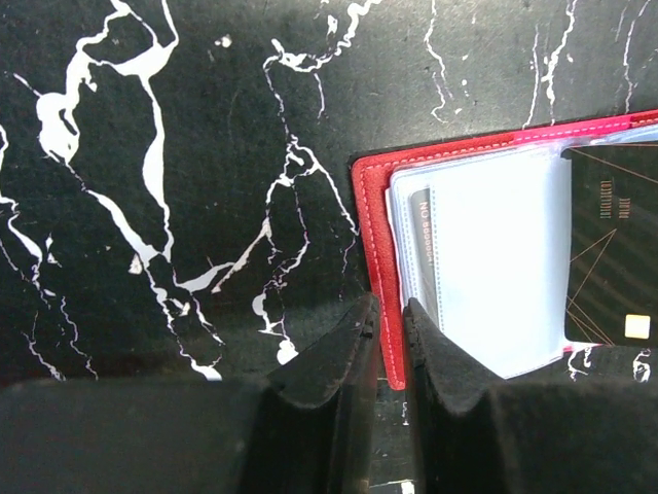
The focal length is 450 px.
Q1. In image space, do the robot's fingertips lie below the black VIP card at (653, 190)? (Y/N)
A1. Y

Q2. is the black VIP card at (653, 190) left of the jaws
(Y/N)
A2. N

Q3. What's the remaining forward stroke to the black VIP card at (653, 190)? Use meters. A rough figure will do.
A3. 0.03

